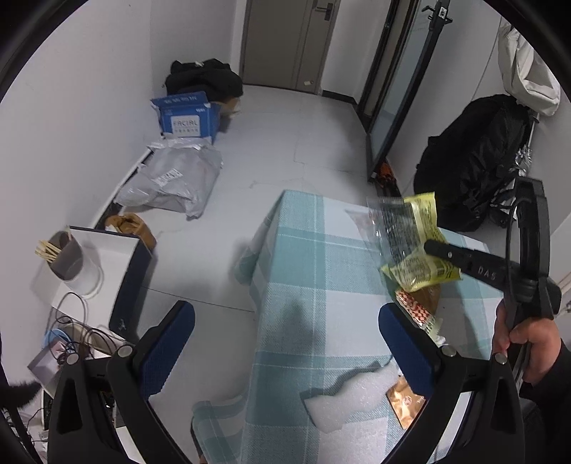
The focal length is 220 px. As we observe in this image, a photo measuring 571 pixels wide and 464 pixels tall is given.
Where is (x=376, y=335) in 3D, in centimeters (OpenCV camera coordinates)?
(9.9, 9.9, 20.8)

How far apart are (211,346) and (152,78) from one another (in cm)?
114.5

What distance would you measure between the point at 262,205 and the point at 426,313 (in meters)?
0.748

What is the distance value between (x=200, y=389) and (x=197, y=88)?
115.0cm

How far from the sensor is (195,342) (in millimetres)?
548

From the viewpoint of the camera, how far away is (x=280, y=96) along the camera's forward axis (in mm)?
1704

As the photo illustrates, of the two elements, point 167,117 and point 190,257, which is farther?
point 167,117

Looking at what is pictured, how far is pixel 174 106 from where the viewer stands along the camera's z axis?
815 millimetres

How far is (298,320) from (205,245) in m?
0.603

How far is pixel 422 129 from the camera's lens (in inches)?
29.56

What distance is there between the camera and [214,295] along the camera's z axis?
2.094 ft

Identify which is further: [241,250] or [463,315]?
[241,250]

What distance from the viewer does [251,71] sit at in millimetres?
1766

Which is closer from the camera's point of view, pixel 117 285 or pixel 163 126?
pixel 117 285

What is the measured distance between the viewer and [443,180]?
18.65 inches

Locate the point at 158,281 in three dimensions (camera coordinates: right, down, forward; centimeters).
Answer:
(-40.9, 12.4, 62.4)

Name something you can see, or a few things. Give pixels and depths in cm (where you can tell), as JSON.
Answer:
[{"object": "grey mailer bag", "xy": [171, 178], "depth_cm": 70.1}, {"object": "blue box", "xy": [187, 116], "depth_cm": 88.8}, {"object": "black backpack", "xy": [475, 161]}, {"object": "brown packet", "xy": [430, 296], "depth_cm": 23.1}, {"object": "copper wrapper", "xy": [405, 403], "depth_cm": 16.1}]

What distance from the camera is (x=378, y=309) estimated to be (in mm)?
225
